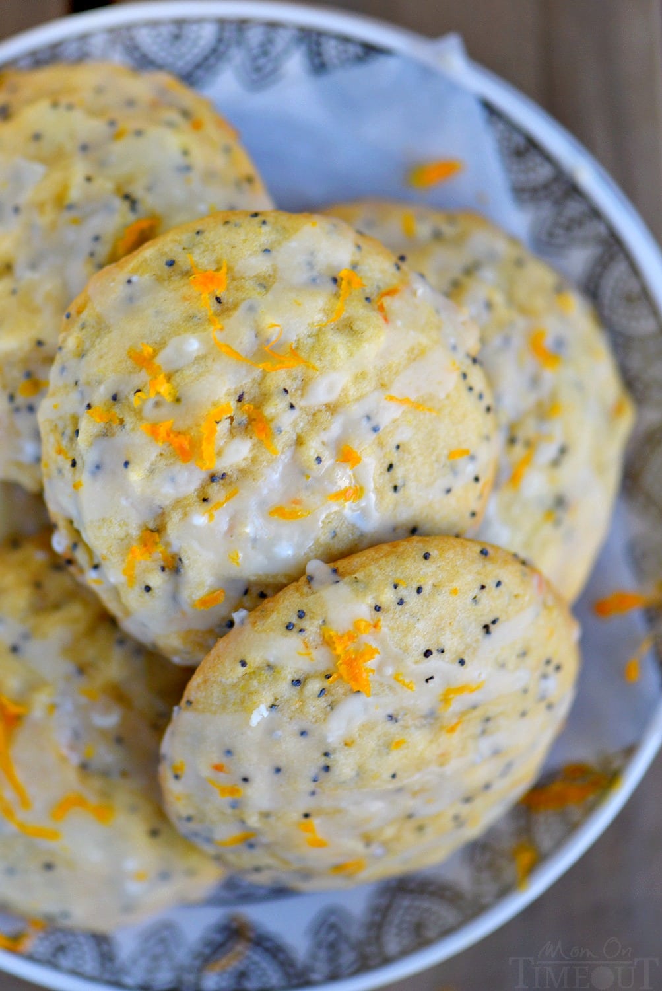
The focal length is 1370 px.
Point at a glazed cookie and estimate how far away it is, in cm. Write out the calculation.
Pixel: (255, 418)
Opposite edges: (53, 517), (464, 319)
Size in pixels = √((464 - 53)² + (517 - 319)²) = 456 px
Physical size ≈ 6.5 cm
Depth = focal length · physical size / size in pixels = 1370 · 6.5 / 456 = 19.5 cm
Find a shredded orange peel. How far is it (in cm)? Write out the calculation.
Pixel: (273, 355)
Opposite edges: (216, 345), (316, 365)
Size in pixels = √((316 - 216)² + (365 - 345)²) = 102 px
Physical size ≈ 1.4 cm
Depth = focal length · physical size / size in pixels = 1370 · 1.4 / 102 = 18.8 cm
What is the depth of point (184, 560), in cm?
19.3
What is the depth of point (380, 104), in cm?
25.6
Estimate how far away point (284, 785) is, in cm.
20.1
